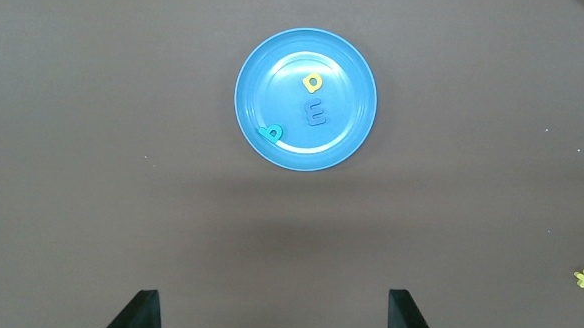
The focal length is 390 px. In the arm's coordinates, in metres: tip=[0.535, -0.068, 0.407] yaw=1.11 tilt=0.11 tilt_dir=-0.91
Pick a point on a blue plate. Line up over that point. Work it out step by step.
Blue plate: pixel (277, 68)
Spot straight below the gripper: (305, 144)
Gap right in the image ≈ -0.038 m
Gap up in the image ≈ 0.108 m
Image right, in the arm's axes = (cos(yaw), sin(yaw)) = (cos(1.11), sin(1.11)) = (0.445, 0.896)
Image up, in the arm's axes = (-sin(yaw), cos(yaw)) = (-0.896, 0.445)
Move = gap right × image right + gap up × image up = -0.038 × (0.445, 0.896) + 0.108 × (-0.896, 0.445) = (-0.114, 0.014) m
New position = tip + move = (0.535, -0.068) + (-0.114, 0.014) = (0.421, -0.054) m
Distance to move = √((-0.114)² + 0.014²) = 0.115 m
Lined up to begin with (within 0.02 m)? 0.115 ≥ 0.02, so no
